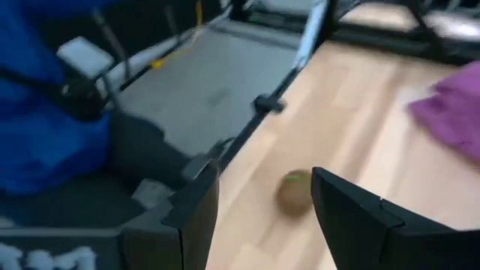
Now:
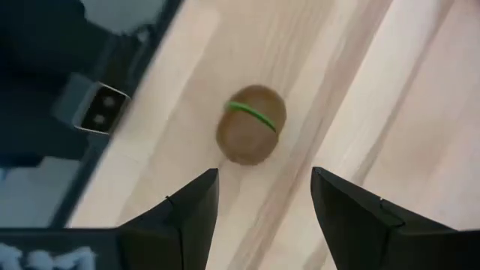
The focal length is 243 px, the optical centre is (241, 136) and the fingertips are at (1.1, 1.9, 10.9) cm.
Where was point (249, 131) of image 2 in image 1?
[298, 194]
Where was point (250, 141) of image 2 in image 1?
[298, 198]
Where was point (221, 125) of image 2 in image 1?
[278, 191]
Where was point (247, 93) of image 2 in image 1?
[296, 172]
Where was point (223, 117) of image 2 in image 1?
[280, 186]
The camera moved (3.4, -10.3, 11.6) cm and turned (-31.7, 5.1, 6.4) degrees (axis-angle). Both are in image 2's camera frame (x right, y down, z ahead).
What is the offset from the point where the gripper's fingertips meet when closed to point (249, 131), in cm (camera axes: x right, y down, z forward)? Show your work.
In image 1: (298, 194)
Lens distortion: small
Without the rotation = (298, 194) rotated by (31.7, -5.1, -6.4) degrees = (275, 50)
Parallax in y = 50 - 131 = -81 px
Pixels from centre = 50 - 136 = -86 px
Depth = (focal length * move down - pixels from centre * move ahead) / parallax = (243 * (-10.3) - (-86) * 11.6) / (-81) = (-2502.9 - (-997.6)) / (-81) = -1505.3 / (-81) = 18.6 cm
Right of the camera = (x - centre x) * depth / focal length = (249 - 241) * 18.6 / 243 = 0.6 cm
Down from the camera = (y - centre y) * depth / focal length = (131 - 136) * 18.6 / 243 = -0.4 cm
Offset = (right, down, depth) - fingertips = (0.6, -0.4, 18.6) - (1.1, 1.9, 10.9) = (-0.5, -2.3, 7.7) cm
Would the fingertips close on that exact spot? no
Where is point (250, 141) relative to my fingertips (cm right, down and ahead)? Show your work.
In image 1: (298, 198)
Lens distortion: small
Without the rotation = (298, 198) rotated by (31.7, -5.1, -6.4) degrees = (275, 54)
Parallax in y = 54 - 141 = -87 px
Pixels from centre = 54 - 136 = -82 px
Depth = (focal length * move down - pixels from centre * move ahead) / parallax = (243 * (-10.3) - (-82) * 11.6) / (-87) = (-2502.9 - (-951.2)) / (-87) = -1551.7 / (-87) = 17.8 cm
Right of the camera = (x - centre x) * depth / focal length = (250 - 241) * 17.8 / 243 = 0.7 cm
Down from the camera = (y - centre y) * depth / focal length = (141 - 136) * 17.8 / 243 = 0.4 cm
Offset = (right, down, depth) - fingertips = (0.7, 0.4, 17.8) - (1.1, 1.9, 10.9) = (-0.4, -1.5, 6.9) cm
Would the fingertips close on that exact spot? no
